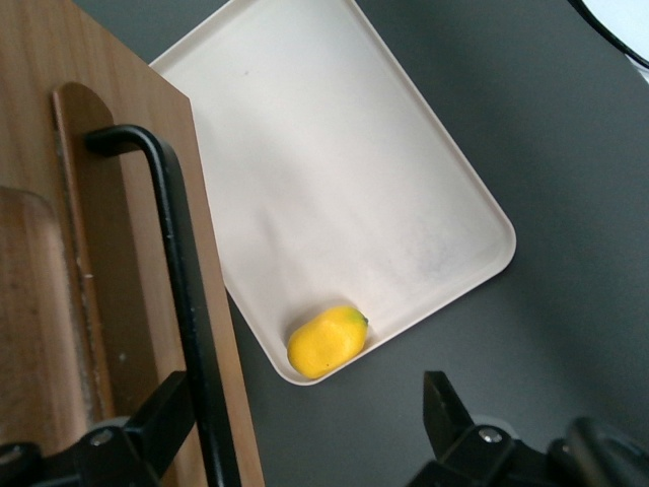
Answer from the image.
### When passing the yellow lemon over to the handle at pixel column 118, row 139, does the object travel rightward in the photo?
no

### Cropping steadily from the right border, which object starts losing pixels first: the yellow lemon or the handle?
the yellow lemon

### Suppose the image is mirrored top-to-bottom; is the yellow lemon then positioned lower in it than the handle?
no

### In a depth image where larger numbers mean farther from the camera, which would have the larger value, the yellow lemon or the handle?
the yellow lemon

